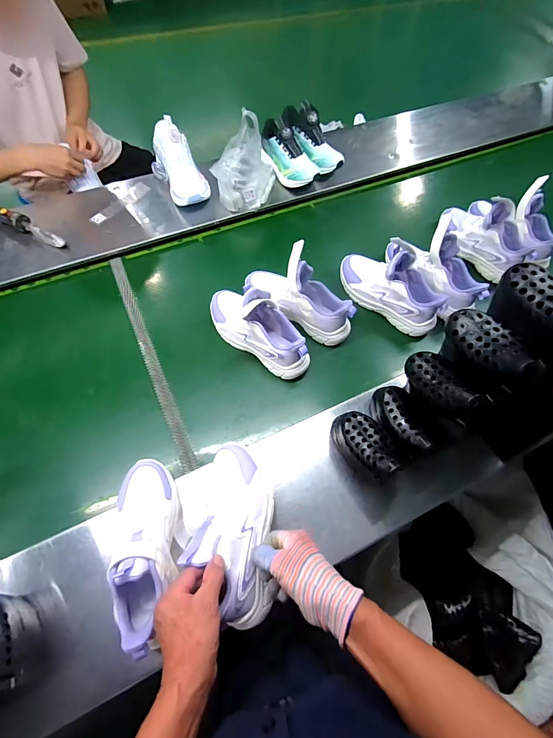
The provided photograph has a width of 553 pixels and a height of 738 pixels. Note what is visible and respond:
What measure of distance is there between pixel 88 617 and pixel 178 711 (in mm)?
275

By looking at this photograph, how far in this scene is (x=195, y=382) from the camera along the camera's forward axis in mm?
698

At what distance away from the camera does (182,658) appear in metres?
0.348

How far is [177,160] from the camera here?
849 millimetres

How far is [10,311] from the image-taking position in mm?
765

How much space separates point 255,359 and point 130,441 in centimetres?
29.4

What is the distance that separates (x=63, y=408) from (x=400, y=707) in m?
0.695

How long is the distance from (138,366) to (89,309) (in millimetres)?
195

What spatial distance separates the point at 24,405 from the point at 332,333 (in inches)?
25.35

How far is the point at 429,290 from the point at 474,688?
646 millimetres

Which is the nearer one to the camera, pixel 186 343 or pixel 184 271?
pixel 186 343

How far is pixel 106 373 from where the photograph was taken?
720mm

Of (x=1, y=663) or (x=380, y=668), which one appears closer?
(x=380, y=668)

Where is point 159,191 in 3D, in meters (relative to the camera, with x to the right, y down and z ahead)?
(-0.323, -0.490, 0.949)

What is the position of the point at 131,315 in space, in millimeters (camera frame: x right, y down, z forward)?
(-325, -119, 768)

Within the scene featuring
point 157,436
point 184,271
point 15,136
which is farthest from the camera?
point 15,136

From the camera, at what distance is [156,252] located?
85.9 cm

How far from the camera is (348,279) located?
809mm

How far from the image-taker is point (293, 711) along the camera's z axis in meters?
0.298

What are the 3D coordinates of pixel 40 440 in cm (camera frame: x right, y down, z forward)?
(-45.2, 13.8, 65.8)

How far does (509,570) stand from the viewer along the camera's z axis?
87.2 centimetres

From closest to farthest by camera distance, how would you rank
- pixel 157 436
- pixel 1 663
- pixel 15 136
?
pixel 1 663, pixel 157 436, pixel 15 136

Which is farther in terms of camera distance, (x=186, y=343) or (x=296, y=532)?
(x=186, y=343)
